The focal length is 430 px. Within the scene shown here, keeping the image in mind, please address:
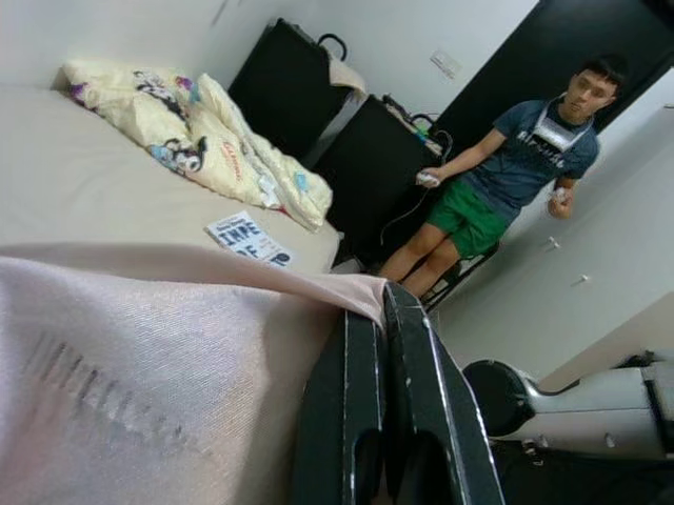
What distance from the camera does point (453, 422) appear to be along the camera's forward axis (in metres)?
0.07

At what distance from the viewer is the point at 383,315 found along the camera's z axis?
0.287 feet

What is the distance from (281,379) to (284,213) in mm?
1388

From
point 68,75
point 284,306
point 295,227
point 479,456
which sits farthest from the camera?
point 295,227

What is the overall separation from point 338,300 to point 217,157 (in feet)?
3.93

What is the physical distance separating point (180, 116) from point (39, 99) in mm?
393

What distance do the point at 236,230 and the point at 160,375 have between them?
99.1cm

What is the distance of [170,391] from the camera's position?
7.5 cm

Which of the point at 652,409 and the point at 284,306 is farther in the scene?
the point at 652,409

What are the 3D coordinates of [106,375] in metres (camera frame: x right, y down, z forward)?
(-0.041, 0.022, 0.074)

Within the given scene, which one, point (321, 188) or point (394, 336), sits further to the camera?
point (321, 188)

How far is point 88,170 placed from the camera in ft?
2.92

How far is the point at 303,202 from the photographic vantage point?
1454 millimetres

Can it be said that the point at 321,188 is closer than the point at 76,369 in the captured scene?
No

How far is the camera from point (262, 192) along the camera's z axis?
53.60 inches

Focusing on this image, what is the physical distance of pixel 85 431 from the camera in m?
0.07

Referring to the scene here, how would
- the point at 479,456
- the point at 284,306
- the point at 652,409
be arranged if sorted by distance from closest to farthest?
the point at 479,456 < the point at 284,306 < the point at 652,409

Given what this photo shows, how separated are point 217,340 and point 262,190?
1315 millimetres

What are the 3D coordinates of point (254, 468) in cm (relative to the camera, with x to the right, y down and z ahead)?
(-1.5, 3.7, 7.2)

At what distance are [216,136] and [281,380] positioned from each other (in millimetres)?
1289

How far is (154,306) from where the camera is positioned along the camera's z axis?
0.270ft

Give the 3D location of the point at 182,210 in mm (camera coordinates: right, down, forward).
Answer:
(-368, -98, 999)

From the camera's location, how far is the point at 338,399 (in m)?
0.07
